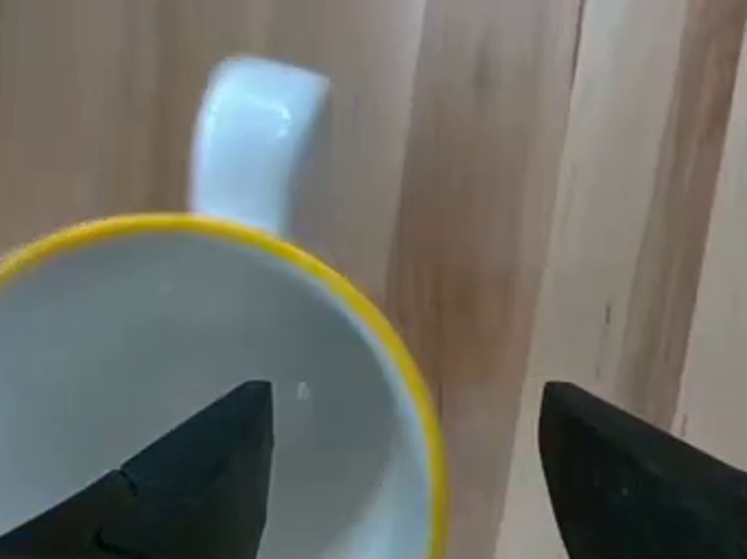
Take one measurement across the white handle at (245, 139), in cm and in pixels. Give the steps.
Actual span ≈ 1.8 cm
Edges: (197, 126), (309, 156)
Apparent span = √((309 - 197)² + (156 - 126)²) = 116 px
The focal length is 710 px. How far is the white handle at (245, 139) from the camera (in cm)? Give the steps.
Depth = focal length × actual span / apparent span = 710 × 1.8 / 116 = 11.0 cm
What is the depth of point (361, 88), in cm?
20.1
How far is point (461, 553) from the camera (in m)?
0.211
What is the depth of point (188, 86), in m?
0.203
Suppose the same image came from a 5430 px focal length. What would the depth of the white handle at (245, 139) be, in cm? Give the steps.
Depth = focal length × actual span / apparent span = 5430 × 1.8 / 116 = 84.3 cm
